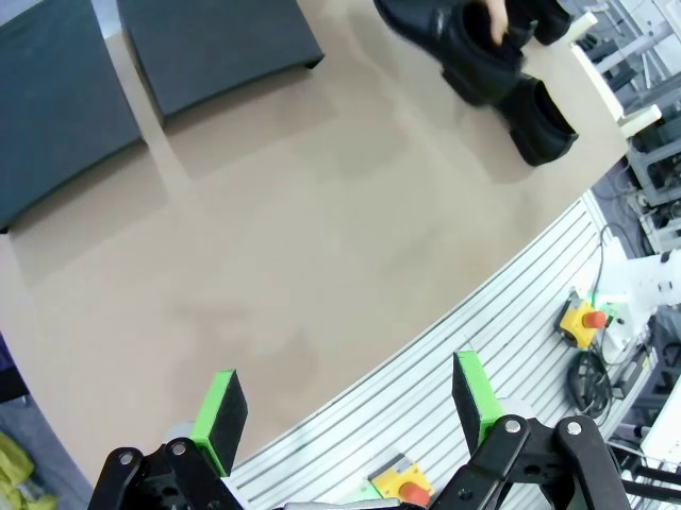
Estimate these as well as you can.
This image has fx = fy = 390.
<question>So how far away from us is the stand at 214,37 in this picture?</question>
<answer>Around 38.6 cm</answer>
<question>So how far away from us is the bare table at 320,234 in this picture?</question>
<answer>Around 47.2 cm</answer>
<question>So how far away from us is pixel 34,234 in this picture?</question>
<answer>Around 36.8 cm</answer>
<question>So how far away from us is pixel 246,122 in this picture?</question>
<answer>Around 46.5 cm</answer>
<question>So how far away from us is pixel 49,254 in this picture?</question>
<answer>Around 37.3 cm</answer>
